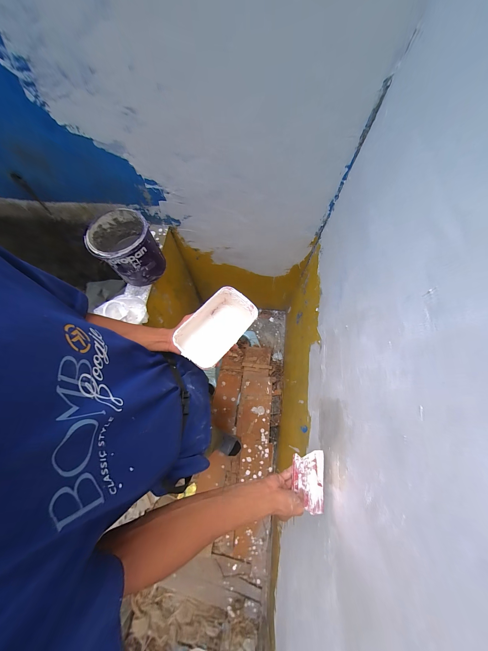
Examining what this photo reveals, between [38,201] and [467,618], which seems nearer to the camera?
[467,618]

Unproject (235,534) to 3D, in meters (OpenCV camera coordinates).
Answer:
(-0.046, 1.151, 1.170)

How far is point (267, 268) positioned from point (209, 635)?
5.892 ft

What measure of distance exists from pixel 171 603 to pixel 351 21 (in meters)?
1.98

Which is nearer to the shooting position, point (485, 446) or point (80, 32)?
point (485, 446)

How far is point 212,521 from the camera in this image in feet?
1.16

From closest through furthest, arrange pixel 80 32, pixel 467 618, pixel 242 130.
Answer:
pixel 467 618, pixel 80 32, pixel 242 130

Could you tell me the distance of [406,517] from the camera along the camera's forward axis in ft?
0.94

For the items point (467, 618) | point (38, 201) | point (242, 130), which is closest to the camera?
point (467, 618)

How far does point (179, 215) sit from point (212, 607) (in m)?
1.84

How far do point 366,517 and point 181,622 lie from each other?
4.522 ft

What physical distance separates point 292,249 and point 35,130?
899mm

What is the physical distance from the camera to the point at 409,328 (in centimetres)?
31.8

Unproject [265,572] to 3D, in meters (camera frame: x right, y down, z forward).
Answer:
(0.111, 1.293, 1.110)

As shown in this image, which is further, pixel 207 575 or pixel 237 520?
pixel 207 575

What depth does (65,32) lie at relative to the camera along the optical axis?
1.418 feet

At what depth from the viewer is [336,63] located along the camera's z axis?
0.34 meters

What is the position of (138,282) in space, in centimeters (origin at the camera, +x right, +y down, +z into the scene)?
(-38.1, -15.5, 76.6)

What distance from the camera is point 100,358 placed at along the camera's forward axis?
30.3 cm

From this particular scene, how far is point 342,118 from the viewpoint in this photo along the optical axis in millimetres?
492

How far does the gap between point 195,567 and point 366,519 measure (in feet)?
4.08

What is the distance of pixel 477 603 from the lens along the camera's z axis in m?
0.20

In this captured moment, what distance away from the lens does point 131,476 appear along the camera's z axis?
27.9 centimetres
